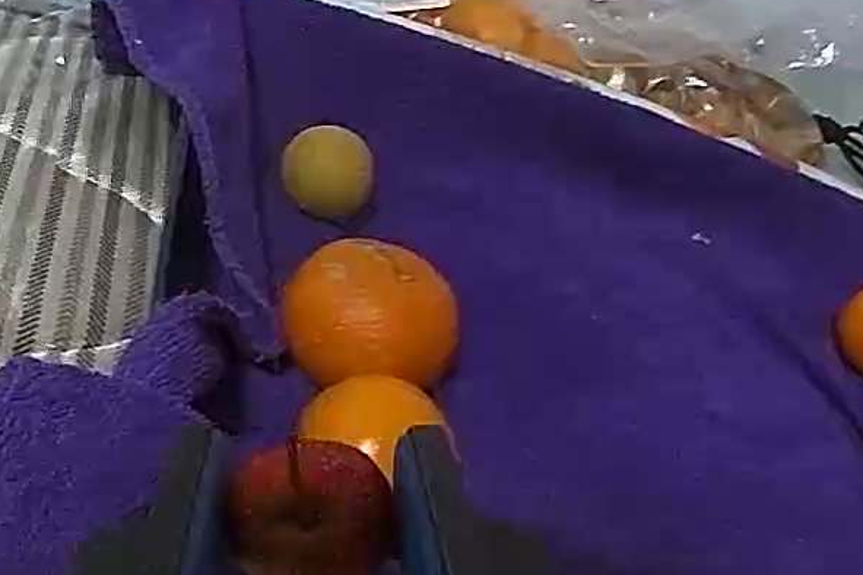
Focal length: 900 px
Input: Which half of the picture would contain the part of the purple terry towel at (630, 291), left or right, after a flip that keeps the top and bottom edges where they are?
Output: left
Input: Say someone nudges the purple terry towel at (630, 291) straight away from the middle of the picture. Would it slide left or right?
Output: right
